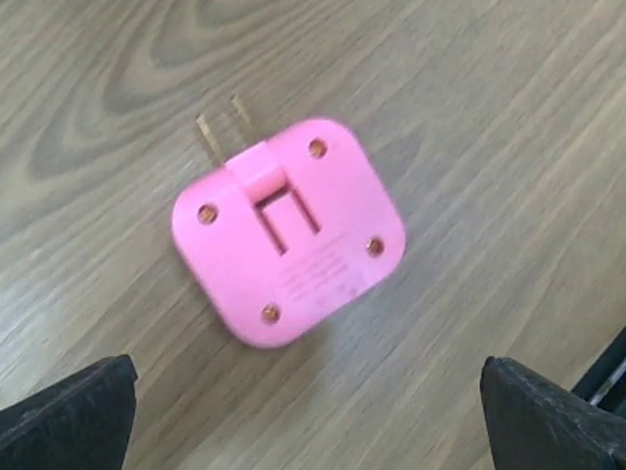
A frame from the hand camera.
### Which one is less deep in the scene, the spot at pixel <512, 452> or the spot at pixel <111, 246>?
The spot at pixel <512, 452>.

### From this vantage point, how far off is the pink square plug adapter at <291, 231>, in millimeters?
Approximately 197 millimetres.

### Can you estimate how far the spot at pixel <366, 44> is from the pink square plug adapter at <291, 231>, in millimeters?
Approximately 73 millimetres.

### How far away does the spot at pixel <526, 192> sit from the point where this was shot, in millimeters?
Approximately 236 millimetres.

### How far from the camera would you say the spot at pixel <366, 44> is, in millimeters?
Approximately 223 millimetres.

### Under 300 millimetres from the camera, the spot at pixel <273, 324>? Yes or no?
Yes.

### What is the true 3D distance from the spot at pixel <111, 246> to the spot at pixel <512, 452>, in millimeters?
Approximately 134 millimetres.

